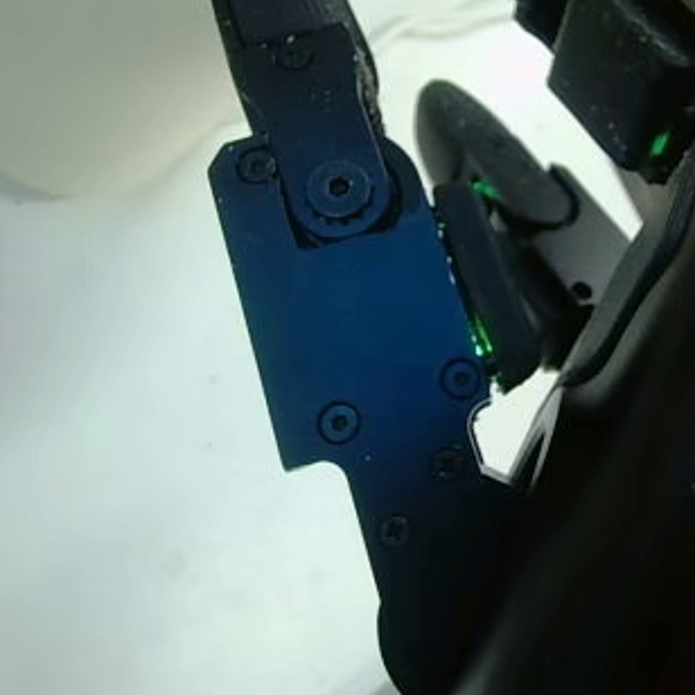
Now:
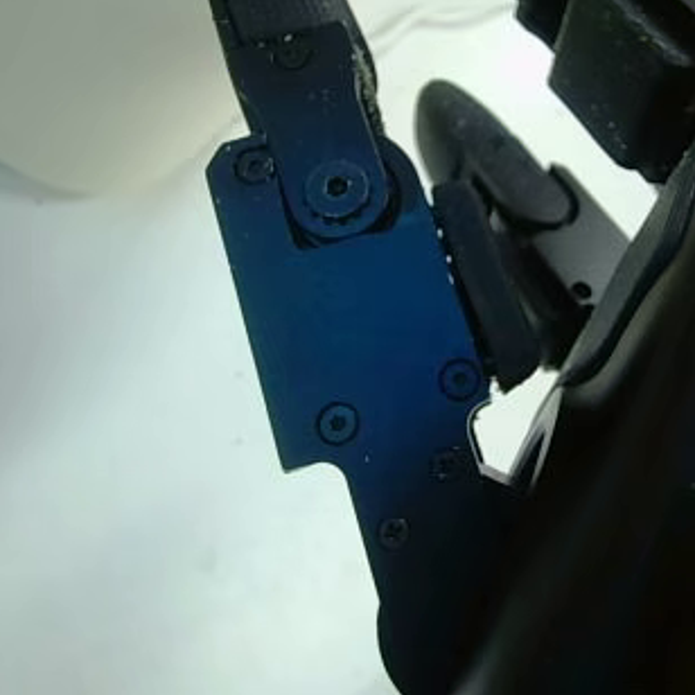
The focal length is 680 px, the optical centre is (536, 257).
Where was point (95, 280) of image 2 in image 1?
[71, 282]
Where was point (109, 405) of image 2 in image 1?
[81, 407]
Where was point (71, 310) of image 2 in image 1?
[45, 311]
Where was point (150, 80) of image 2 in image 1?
[136, 88]
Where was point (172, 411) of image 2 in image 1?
[144, 415]
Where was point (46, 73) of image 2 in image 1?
[32, 77]
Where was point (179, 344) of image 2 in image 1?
[153, 347]
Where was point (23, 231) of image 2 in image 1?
[1, 230]
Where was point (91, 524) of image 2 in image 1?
[59, 526]
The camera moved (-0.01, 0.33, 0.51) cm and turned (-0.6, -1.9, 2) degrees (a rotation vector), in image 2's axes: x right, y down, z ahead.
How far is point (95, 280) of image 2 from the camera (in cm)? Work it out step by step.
Match in image 1: (71, 282)
Lens distortion: small
With the camera's turn undone = (71, 282) rotated by (0.6, 1.9, -2) degrees = (105, 290)
Parallax in x = 105 - 95 = 10 px
Pixels from centre = 105 - 536 = -431 px
Depth = (focal length * move right - pixels from centre * move ahead) / parallax = (680 * (-0.01) - (-431) * 0.51) / 10 = (-6.8 - (-219.81)) / 10 = 213.01 / 10 = 21.3 cm
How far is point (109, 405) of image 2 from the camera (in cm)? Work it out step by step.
Match in image 1: (81, 407)
Lens distortion: small
With the camera's turn undone = (81, 407) rotated by (0.6, 1.9, -2) degrees = (119, 411)
Parallax in x = 119 - 109 = 10 px
Pixels from centre = 119 - 536 = -417 px
Depth = (focal length * move right - pixels from centre * move ahead) / parallax = (680 * (-0.01) - (-417) * 0.51) / 10 = (-6.8 - (-212.67)) / 10 = 205.87 / 10 = 20.6 cm
